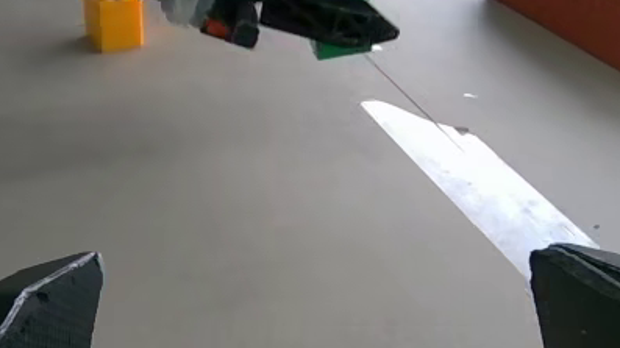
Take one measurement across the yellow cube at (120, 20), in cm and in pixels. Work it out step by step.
Physical size ≈ 4.1 cm
Endpoints: (85, 22), (145, 20)
Apparent size = sqrt((145 - 85)^2 + (22 - 20)^2) = 60 px
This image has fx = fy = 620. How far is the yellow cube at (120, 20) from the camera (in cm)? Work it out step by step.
Depth = focal length * physical size / apparent size = 620 * 4.1 / 60 = 42.4 cm
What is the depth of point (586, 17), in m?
0.513
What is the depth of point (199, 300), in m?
0.274
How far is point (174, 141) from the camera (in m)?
0.361
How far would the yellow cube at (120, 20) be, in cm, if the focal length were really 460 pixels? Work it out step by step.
Depth = focal length * physical size / apparent size = 460 * 4.1 / 60 = 31.4 cm
